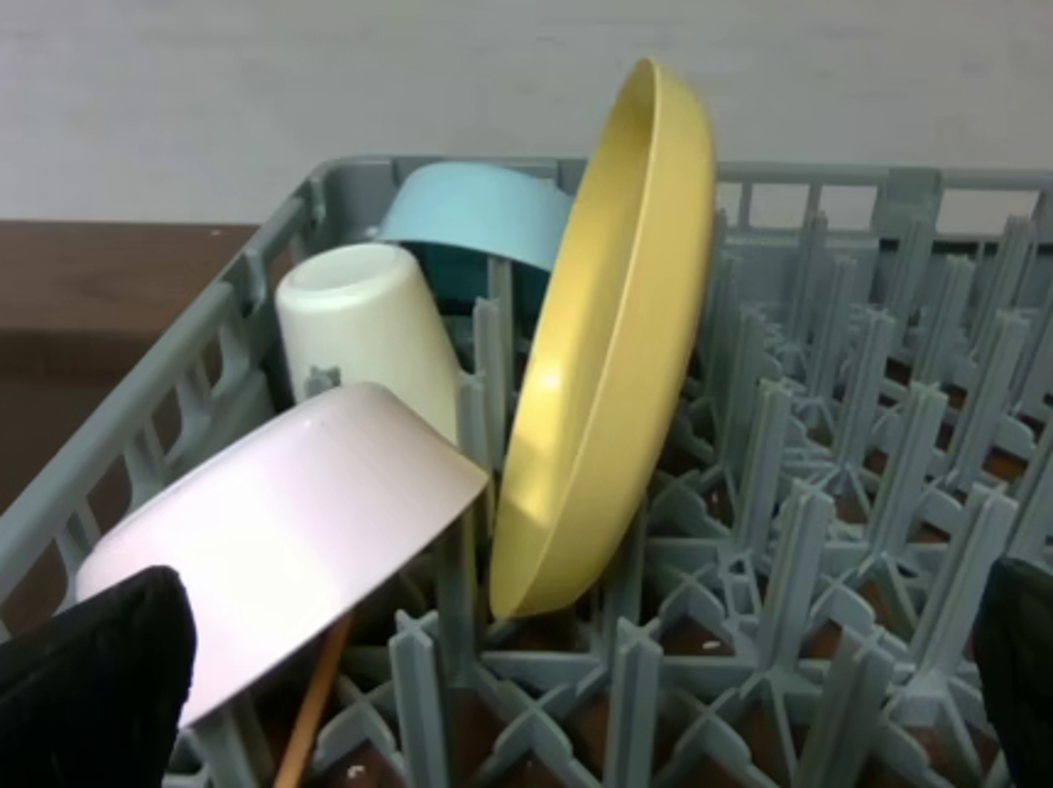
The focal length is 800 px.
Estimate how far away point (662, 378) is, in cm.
18.3
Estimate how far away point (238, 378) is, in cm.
32.3
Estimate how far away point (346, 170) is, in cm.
44.5
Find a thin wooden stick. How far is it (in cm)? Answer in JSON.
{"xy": [299, 742], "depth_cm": 23.4}
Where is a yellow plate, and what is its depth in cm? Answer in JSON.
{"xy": [579, 490], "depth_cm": 18.6}
